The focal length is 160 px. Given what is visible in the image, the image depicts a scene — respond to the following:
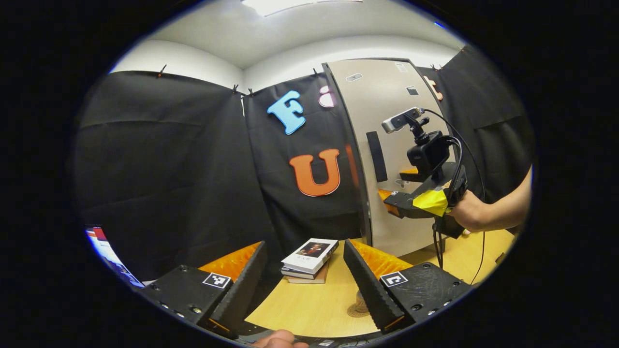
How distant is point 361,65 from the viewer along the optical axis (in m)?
0.388

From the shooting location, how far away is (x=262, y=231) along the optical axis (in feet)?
2.823

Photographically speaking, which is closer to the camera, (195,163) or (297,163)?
(195,163)

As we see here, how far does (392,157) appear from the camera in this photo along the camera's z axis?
39.5 centimetres

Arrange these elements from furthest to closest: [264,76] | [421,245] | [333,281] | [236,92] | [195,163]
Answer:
[264,76] > [236,92] > [195,163] > [333,281] > [421,245]

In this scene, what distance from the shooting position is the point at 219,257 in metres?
0.598

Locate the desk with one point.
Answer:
[309, 304]

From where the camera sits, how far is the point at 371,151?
0.396 meters

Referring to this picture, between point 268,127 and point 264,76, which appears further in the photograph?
point 264,76

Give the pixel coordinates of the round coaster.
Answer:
(359, 307)

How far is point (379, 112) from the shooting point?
39.4 cm

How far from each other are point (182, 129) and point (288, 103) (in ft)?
2.340

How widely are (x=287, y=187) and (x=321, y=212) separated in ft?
0.896

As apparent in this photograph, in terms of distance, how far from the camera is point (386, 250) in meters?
0.415

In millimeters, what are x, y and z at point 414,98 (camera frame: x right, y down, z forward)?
(355, -288, 360)

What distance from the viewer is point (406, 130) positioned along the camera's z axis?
14.97 inches

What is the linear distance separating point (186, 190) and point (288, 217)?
641mm

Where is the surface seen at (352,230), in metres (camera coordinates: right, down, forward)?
(0.279, 0.388, 0.857)

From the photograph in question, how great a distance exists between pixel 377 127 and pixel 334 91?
0.186 metres
